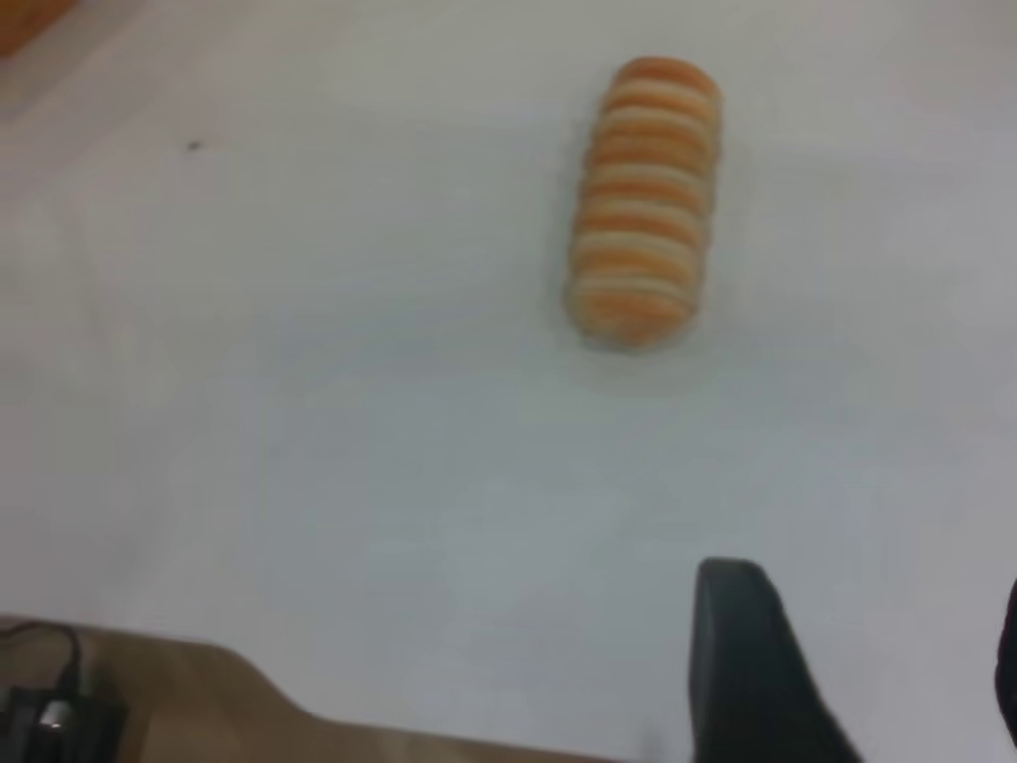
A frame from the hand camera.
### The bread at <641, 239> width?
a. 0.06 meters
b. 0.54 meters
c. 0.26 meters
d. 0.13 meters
a

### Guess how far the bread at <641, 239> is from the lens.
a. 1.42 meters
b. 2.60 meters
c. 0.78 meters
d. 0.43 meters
d

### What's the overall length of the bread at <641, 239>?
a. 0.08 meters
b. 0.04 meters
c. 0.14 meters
c

